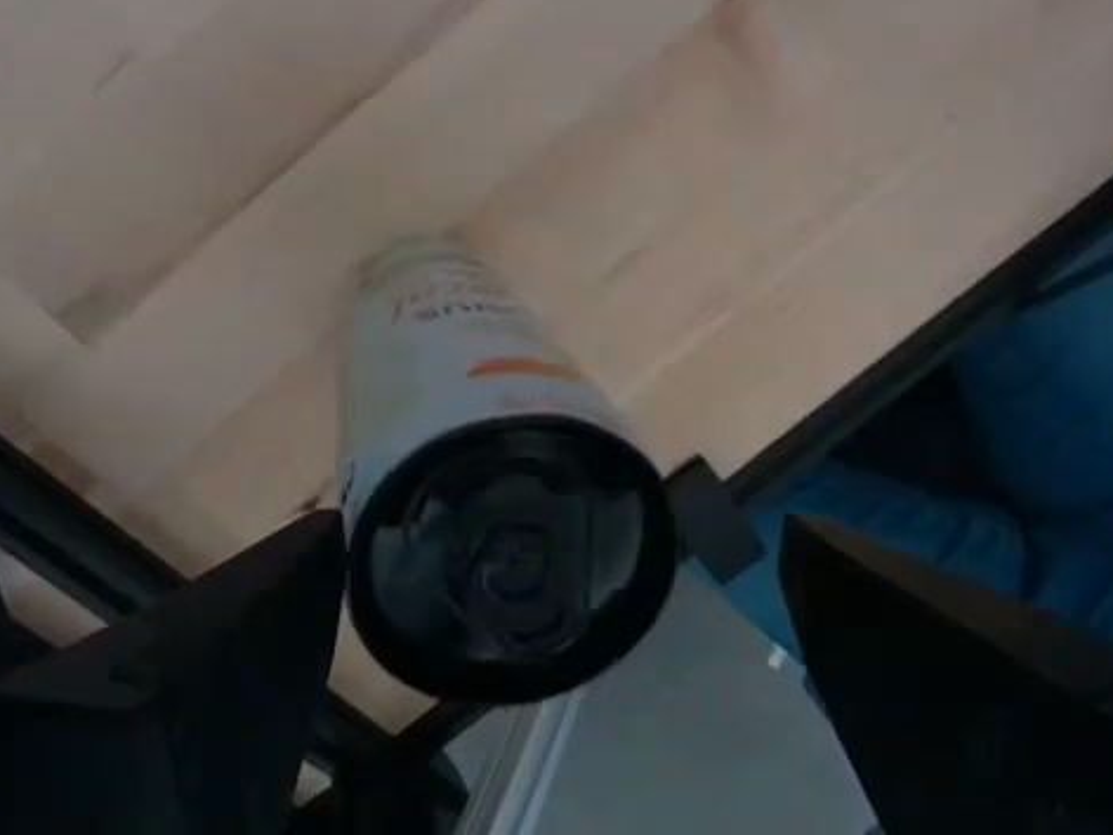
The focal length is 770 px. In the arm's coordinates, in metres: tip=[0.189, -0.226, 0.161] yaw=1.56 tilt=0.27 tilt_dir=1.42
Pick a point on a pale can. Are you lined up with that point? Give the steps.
Pale can: pixel (468, 435)
Where the gripper would land: (549, 505)
Error right in the image: about -0.013 m
Error up in the image: about 0.013 m
Image right, in the arm's axes = (cos(yaw), sin(yaw)) = (cos(1.56), sin(1.56)) = (0.011, 1.000)
Image up, in the arm's axes = (-sin(yaw), cos(yaw)) = (-1.000, 0.011)
Move = error right * image right + error up * image up = -0.013 * (0.011, 1.000) + 0.013 * (-1.000, 0.011) = (-0.013, -0.013) m
Goal = tip + move = (0.189, -0.226) + (-0.013, -0.013) = (0.176, -0.239) m
Length of the move = sqrt((-0.013)^2 + (-0.013)^2) = 0.018 m
Lined up (within 0.02 m)? 0.018 < 0.02, so yes
